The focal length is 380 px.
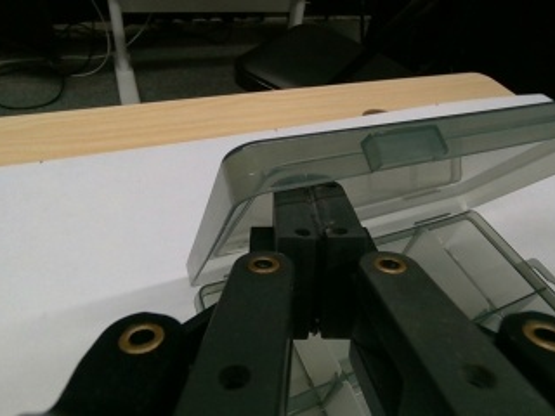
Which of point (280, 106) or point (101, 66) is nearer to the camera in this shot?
point (280, 106)

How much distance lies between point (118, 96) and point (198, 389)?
1.58 metres

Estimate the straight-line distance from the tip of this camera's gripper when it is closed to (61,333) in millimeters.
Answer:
173

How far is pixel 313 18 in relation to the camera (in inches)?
87.89

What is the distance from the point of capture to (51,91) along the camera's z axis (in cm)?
140.3

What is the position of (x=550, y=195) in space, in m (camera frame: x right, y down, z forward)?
(0.259, -0.012, 0.353)

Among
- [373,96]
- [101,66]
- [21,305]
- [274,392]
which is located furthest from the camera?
[101,66]

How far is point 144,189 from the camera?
0.941 ft

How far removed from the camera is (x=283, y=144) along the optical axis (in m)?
0.08

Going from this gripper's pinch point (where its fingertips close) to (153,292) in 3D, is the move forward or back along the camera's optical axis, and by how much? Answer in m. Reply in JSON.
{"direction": "forward", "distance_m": 0.119}

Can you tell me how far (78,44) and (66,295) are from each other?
178.2cm

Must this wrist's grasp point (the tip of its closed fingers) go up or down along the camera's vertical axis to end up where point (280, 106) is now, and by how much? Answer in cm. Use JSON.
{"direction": "up", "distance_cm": 11.8}

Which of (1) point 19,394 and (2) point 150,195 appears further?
(2) point 150,195

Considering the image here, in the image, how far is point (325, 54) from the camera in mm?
981

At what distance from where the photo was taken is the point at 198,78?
63.75 inches

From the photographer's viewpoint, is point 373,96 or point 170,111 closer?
point 170,111

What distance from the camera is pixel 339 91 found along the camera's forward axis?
1.560ft

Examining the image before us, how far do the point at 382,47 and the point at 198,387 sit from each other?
2.360ft

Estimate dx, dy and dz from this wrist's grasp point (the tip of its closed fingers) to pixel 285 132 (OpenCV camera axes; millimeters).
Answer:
(-3, -74, 251)

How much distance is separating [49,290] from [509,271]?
277mm

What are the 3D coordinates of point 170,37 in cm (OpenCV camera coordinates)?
(-52.1, -83.6, 183.6)

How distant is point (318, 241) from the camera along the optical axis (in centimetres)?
7.8

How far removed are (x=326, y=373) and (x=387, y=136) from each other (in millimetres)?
136

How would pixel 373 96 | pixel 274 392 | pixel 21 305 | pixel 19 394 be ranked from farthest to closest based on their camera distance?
pixel 373 96 → pixel 21 305 → pixel 19 394 → pixel 274 392

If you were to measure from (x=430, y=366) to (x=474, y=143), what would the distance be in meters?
0.08

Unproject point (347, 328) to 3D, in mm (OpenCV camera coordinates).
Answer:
(15, 26, 82)

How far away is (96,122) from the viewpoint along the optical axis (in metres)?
0.36
